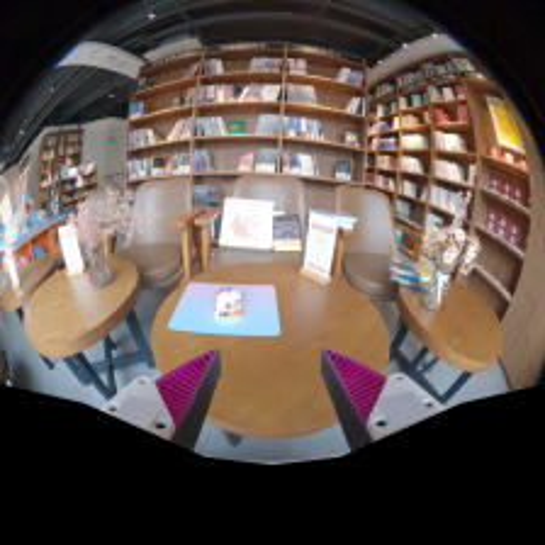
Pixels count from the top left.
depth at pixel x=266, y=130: 169 cm
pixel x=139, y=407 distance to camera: 7 cm
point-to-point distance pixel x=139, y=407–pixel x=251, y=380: 32 cm
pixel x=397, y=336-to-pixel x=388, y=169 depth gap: 196 cm
